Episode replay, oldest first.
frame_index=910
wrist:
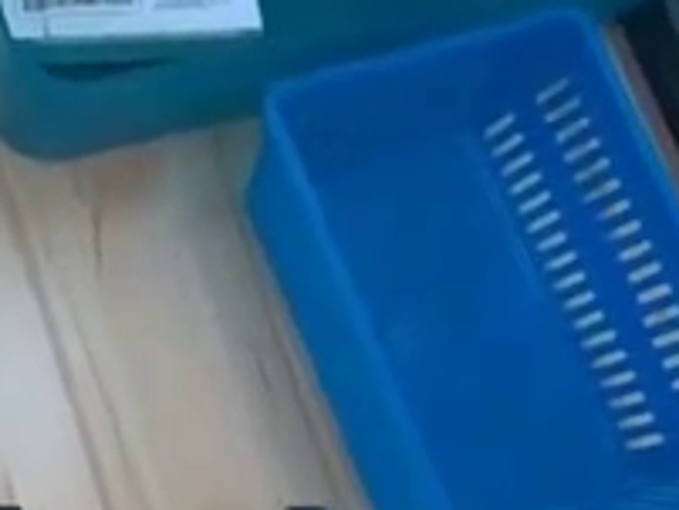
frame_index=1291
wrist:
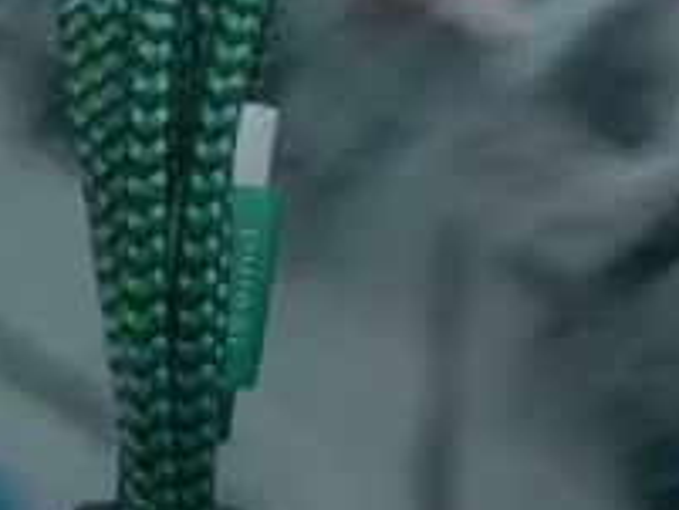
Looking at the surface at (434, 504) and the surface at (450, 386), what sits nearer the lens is the surface at (434, 504).
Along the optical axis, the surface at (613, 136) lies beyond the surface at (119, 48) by 143.5 inches.
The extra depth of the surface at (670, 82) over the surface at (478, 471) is 34.7 inches.
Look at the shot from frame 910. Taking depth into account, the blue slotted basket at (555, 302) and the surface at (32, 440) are 7.1 inches apart.
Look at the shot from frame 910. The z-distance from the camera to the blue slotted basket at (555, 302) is 15.4 inches.
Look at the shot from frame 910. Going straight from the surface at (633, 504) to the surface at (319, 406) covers 3.7 inches.
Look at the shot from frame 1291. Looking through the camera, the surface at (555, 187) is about 147.6 inches away.
